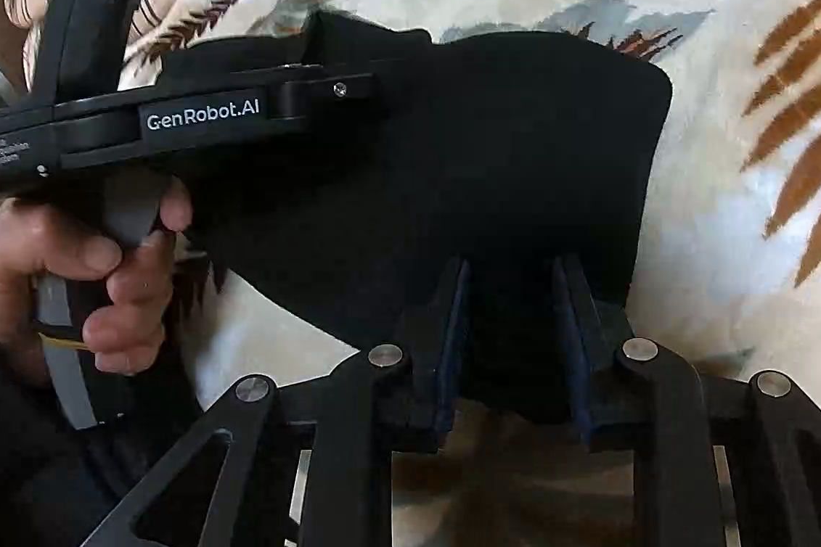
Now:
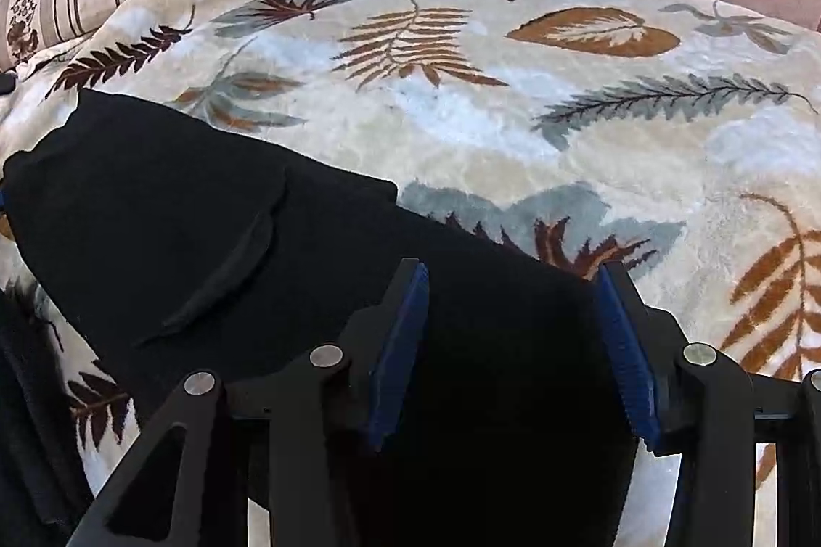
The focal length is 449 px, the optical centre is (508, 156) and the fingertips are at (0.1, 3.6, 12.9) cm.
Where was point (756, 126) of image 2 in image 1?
out of view
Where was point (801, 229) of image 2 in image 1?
out of view
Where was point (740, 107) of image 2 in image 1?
out of view
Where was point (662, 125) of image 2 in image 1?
out of view
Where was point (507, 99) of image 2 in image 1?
out of view
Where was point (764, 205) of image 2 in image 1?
out of view
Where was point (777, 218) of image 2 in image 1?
out of view
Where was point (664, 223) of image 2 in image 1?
[692, 13]
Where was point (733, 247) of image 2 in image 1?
[754, 13]
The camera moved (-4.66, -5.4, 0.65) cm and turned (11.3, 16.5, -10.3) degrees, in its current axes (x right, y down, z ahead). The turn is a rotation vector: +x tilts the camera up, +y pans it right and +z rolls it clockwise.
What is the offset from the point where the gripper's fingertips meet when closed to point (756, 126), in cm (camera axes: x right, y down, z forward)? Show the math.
Match in image 1: out of view, so can't triangulate
Depth ≈ 27.5 cm
Right of the camera ≈ 17.1 cm
Down from the camera ≈ -2.1 cm
From the fingertips = (right, down, depth) − fingertips = (17.1, -2.1, 27.5) − (0.1, 3.6, 12.9) = (17.0, -5.7, 14.6) cm
Would the fingertips close on that exact spot? no
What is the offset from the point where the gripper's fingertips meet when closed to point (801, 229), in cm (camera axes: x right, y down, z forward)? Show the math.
Match in image 1: out of view, so can't triangulate
Depth ≈ 19.0 cm
Right of the camera ≈ 14.8 cm
Down from the camera ≈ 3.7 cm
From the fingertips = (right, down, depth) − fingertips = (14.8, 3.7, 19.0) − (0.1, 3.6, 12.9) = (14.7, 0.1, 6.1) cm
Would the fingertips close on that exact spot? no
